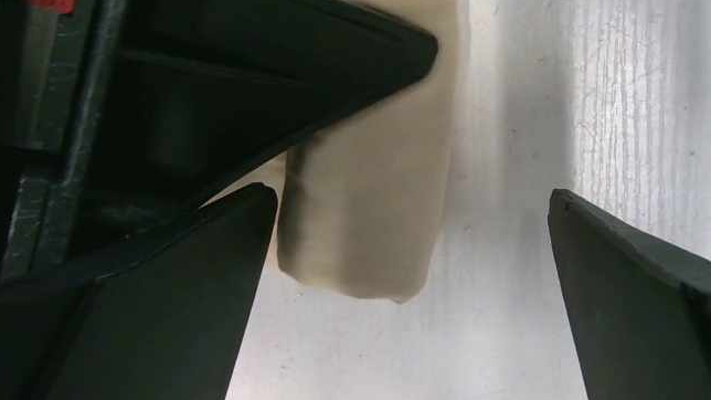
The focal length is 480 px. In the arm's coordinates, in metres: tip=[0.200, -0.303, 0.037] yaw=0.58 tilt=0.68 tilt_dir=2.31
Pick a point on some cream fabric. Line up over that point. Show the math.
Cream fabric: pixel (368, 169)
Spot straight below the gripper: (409, 197)
Error right in the image ≈ -0.010 m
Error up in the image ≈ 0.012 m
Image right, in the arm's axes = (cos(yaw), sin(yaw)) = (cos(0.58), sin(0.58)) = (0.836, 0.548)
Image up, in the arm's axes = (-sin(yaw), cos(yaw)) = (-0.548, 0.836)
Move = error right × image right + error up × image up = -0.010 × (0.836, 0.548) + 0.012 × (-0.548, 0.836) = (-0.015, 0.005) m
Target = tip + move = (0.200, -0.303) + (-0.015, 0.005) = (0.185, -0.298) m
Length of the move = √((-0.015)² + 0.005²) = 0.016 m
Lined up to begin with (within 0.02 m)? 0.016 < 0.02, so yes
